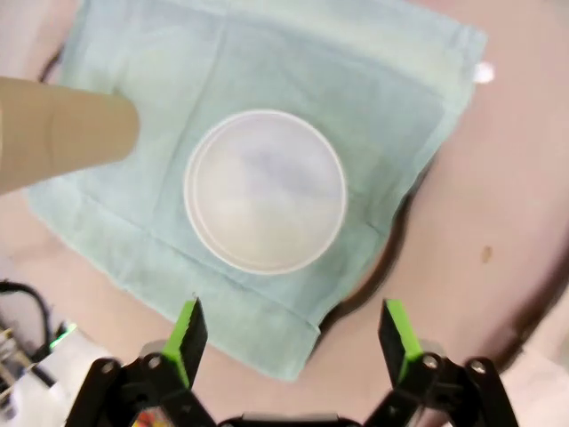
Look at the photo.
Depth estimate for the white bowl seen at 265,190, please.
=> 257 millimetres
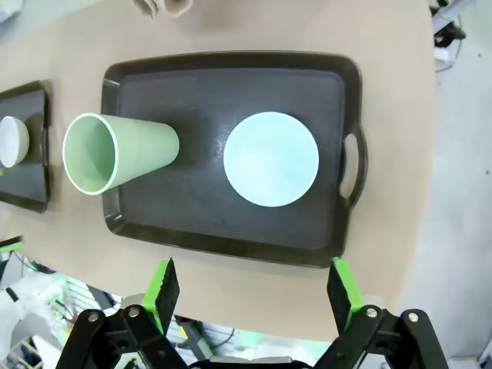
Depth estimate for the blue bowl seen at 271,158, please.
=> 328 millimetres
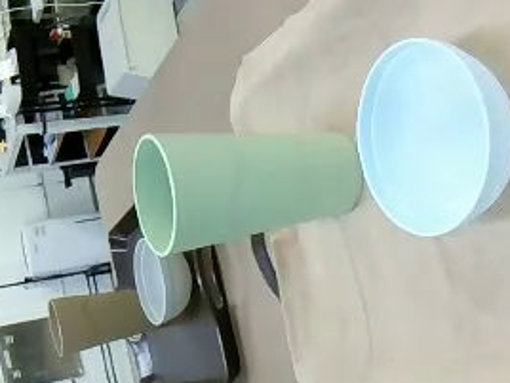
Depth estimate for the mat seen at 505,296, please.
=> 390 millimetres
